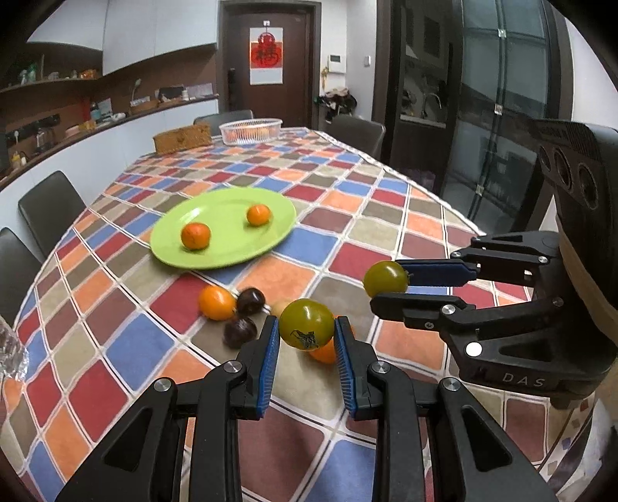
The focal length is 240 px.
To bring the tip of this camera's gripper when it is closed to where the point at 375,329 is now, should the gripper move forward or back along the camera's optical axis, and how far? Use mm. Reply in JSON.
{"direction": "forward", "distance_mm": 81}

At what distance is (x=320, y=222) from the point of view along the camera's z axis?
1.167ft

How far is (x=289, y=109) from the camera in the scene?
2122 millimetres

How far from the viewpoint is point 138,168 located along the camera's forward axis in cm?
70.4

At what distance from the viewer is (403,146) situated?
1.928 meters

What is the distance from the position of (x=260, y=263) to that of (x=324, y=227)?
0.117 metres

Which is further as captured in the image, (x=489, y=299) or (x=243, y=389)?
(x=489, y=299)

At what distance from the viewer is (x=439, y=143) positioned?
6.635ft

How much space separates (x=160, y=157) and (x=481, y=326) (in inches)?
42.91

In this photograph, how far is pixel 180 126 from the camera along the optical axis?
4.978 feet

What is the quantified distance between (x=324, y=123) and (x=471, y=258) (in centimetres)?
240.3

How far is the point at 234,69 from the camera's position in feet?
5.465

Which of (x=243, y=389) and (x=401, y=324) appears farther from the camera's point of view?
(x=401, y=324)

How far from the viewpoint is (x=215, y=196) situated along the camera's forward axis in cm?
39.2

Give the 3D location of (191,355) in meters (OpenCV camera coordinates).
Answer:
(-0.102, 0.083, 0.183)

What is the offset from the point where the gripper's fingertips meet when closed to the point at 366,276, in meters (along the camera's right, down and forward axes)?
(0.039, -0.026, 0.018)

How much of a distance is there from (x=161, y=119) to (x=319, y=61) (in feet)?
5.113

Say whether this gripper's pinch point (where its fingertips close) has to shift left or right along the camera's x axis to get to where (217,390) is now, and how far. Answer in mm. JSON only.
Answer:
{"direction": "left", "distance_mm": 29}

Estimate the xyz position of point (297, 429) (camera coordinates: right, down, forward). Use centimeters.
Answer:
(-0.7, 12.0, 14.1)

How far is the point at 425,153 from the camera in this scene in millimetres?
2051

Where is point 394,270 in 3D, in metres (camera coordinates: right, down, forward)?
(0.054, 0.005, 0.139)

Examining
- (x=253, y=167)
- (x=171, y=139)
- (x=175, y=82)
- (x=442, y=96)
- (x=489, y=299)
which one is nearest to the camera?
(x=489, y=299)

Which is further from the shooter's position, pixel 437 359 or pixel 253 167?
pixel 253 167

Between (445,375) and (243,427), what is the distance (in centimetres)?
17.4

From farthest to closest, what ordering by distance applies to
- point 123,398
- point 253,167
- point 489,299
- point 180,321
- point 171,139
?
point 171,139 → point 253,167 → point 489,299 → point 180,321 → point 123,398

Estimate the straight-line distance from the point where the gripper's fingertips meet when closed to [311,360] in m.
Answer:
0.074

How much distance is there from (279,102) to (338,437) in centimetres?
262.1
